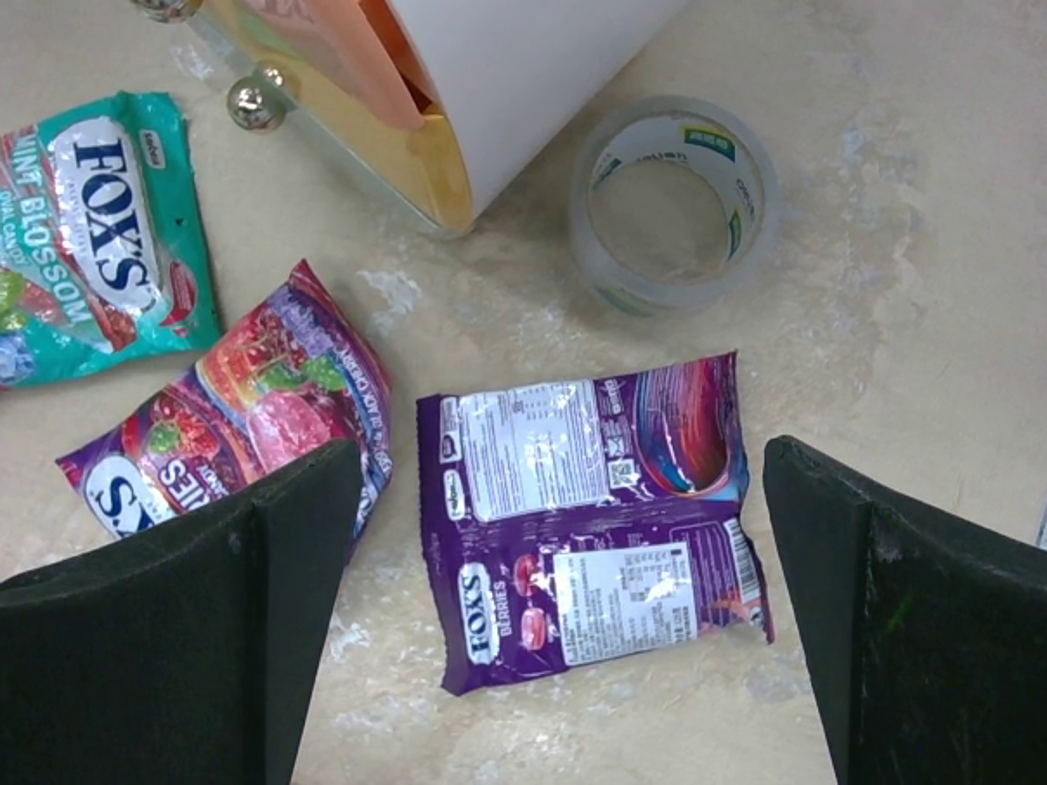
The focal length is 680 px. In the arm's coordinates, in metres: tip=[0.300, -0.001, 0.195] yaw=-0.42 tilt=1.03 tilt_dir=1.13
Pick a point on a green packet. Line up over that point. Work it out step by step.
Green packet: at (106, 283)
Where the gripper would land: (551, 462)
Error right in the picture ≈ -0.199 m
Error up in the picture ≈ 0.079 m
Picture right, in the arm's axes = (cos(yaw), sin(yaw)) = (cos(-0.42), sin(-0.42)) = (0.913, -0.408)
Picture up, in the arm's axes = (-sin(yaw), cos(yaw)) = (0.408, 0.913)
Move = error right · picture right + error up · picture up = -0.199 · (0.913, -0.408) + 0.079 · (0.408, 0.913) = (-0.149, 0.153) m
New position = tip + move = (0.300, -0.001) + (-0.149, 0.153) = (0.151, 0.152) m
Distance to move = √((-0.149)² + 0.153²) = 0.214 m
Lined up before the move (within 0.02 m)? 0.214 ≥ 0.02, so no
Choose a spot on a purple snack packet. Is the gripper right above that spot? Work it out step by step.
Purple snack packet: at (583, 534)
Where the gripper would land: (551, 462)
Error right in the picture ≈ 0.014 m
Error up in the picture ≈ -0.032 m
Picture right, in the arm's axes = (cos(yaw), sin(yaw)) = (cos(-0.42), sin(-0.42)) = (0.913, -0.408)
Picture up, in the arm's axes = (-sin(yaw), cos(yaw)) = (0.408, 0.913)
Move = error right · picture right + error up · picture up = 0.014 · (0.913, -0.408) + (-0.032) · (0.408, 0.913) = (0.000, -0.035) m
New position = tip + move = (0.300, -0.001) + (0.000, -0.035) = (0.300, -0.036) m
Distance to move = √(0.000² + (-0.035)²) = 0.035 m
Lined up (within 0.02 m)? 0.035 ≥ 0.02, so no
